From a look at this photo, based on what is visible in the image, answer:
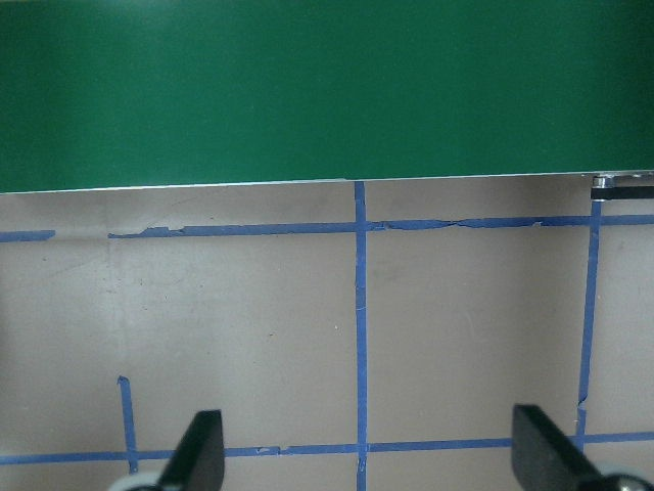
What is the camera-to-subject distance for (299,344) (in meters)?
0.492

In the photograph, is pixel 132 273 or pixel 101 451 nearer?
pixel 132 273

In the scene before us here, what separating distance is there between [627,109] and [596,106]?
0.027 meters

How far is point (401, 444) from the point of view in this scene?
51.4 cm

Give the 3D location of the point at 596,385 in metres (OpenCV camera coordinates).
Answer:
(0.287, 0.150, 0.509)

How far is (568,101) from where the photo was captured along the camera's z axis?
388mm

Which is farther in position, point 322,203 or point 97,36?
point 322,203

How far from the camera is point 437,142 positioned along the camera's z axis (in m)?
0.389

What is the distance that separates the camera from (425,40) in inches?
14.89

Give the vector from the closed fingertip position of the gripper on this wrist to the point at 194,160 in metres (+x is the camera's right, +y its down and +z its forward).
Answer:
(-0.121, -0.127, 0.226)

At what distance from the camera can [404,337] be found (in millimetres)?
494

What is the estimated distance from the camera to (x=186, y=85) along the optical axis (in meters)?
0.378

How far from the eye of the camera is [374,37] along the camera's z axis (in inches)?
14.83

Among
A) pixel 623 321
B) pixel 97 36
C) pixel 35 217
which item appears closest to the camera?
pixel 97 36

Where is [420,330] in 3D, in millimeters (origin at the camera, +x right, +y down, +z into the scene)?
(95, 89, 493)

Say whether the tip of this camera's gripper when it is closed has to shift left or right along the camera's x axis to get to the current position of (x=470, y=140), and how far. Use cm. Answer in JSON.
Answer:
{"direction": "right", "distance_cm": 10.4}

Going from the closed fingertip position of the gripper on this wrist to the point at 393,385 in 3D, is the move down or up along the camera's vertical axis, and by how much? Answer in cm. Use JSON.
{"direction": "down", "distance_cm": 9.0}

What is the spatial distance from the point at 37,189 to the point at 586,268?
51.7 centimetres

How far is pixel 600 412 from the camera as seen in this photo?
51.4 cm

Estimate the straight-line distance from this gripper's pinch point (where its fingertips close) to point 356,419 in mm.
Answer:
371

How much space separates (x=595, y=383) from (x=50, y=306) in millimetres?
574

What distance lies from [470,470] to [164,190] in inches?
17.29

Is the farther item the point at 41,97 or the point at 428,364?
the point at 428,364

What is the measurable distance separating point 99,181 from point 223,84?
128mm

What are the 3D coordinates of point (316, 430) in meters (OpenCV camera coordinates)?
(-0.014, 0.197, 0.508)

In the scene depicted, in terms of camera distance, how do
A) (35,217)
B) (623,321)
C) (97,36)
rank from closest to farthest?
(97,36) → (35,217) → (623,321)

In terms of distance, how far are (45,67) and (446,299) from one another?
41.3cm
